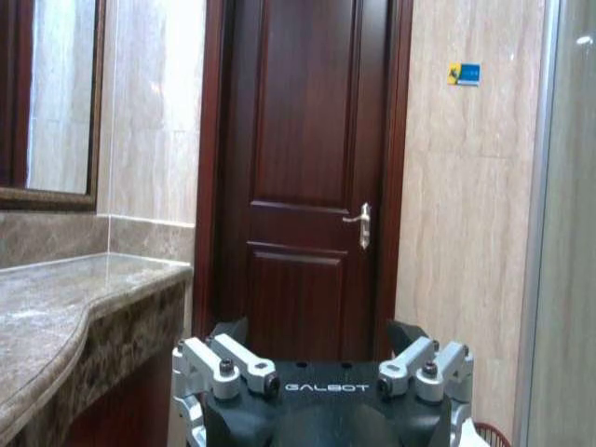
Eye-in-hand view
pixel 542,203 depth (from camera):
1.17 m.
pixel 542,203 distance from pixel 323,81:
0.94 m.
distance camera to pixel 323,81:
1.34 m.
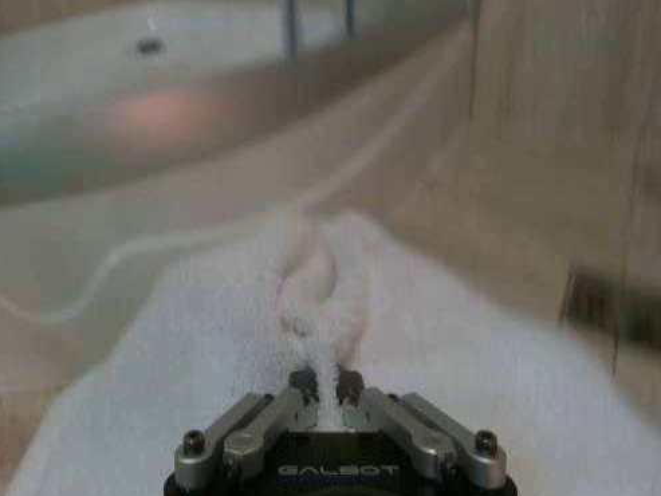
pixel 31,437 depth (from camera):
0.39 m.
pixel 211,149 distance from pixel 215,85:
0.05 m.
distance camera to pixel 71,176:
0.37 m.
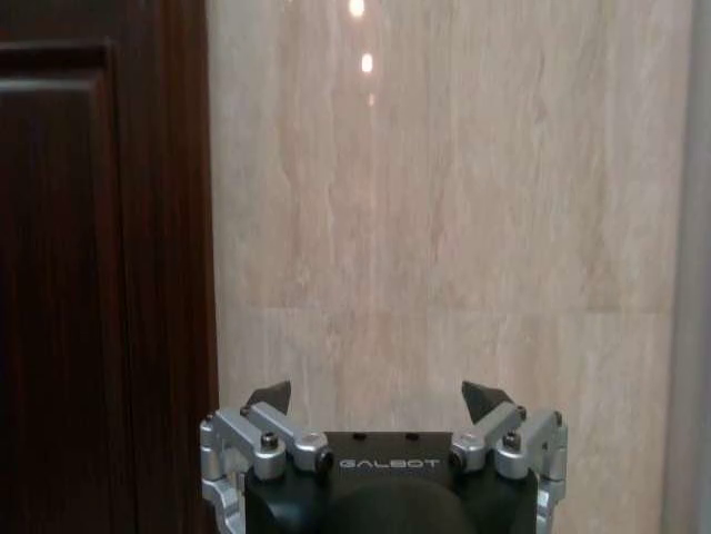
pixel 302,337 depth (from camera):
0.41 m.
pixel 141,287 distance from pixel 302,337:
0.29 m.
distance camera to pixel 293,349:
0.42 m.
